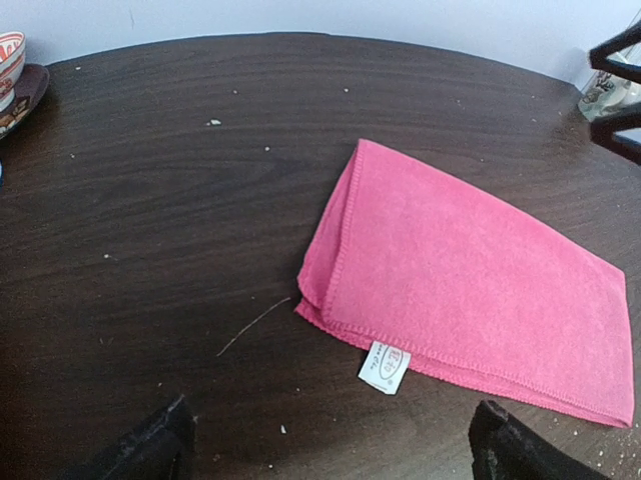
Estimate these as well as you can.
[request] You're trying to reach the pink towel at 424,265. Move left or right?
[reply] right
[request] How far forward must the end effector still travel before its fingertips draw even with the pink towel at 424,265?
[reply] about 12.9 centimetres
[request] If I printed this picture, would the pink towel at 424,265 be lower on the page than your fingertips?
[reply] no
